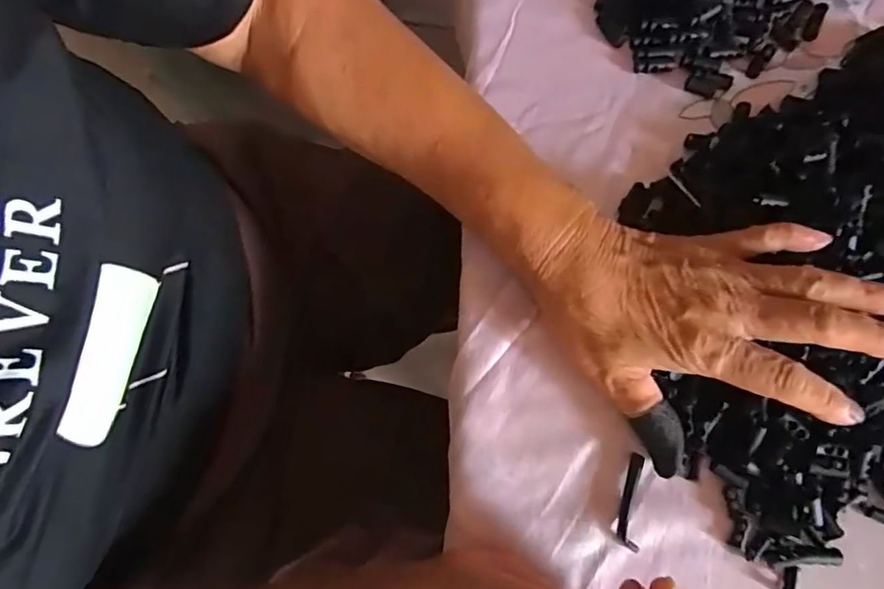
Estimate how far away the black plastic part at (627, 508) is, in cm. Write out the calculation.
Edge pixels: (632, 452), (625, 547)
Real span ≈ 5.1 cm
Apparent span = √((632 − 625)² + (547 − 452)²) = 95 px
Focal length ≈ 540 px
Distance from the camera = focal length × real span / apparent span = 540 × 5.1 / 95 = 29.0 cm
